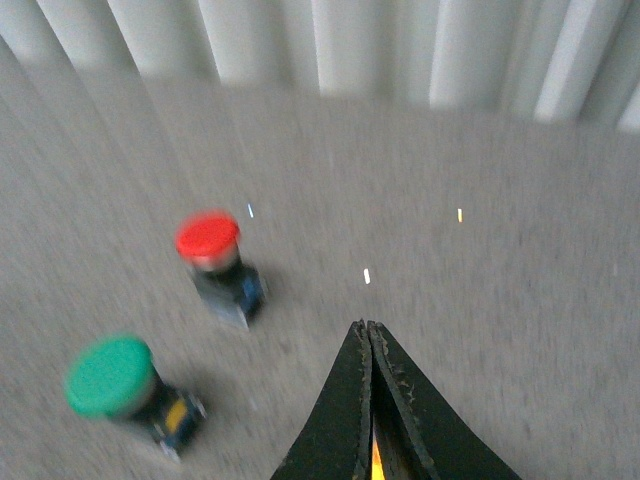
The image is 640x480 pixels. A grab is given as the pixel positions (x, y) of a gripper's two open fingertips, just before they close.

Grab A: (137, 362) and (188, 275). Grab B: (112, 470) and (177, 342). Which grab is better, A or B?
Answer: B

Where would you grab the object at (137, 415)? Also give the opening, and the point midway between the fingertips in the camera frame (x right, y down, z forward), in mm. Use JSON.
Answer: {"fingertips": [[84, 453], [182, 351]], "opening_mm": 60, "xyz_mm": [-90, 76, 194]}

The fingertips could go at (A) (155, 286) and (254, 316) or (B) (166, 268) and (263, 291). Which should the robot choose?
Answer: B

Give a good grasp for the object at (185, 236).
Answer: [[174, 286], [263, 248]]

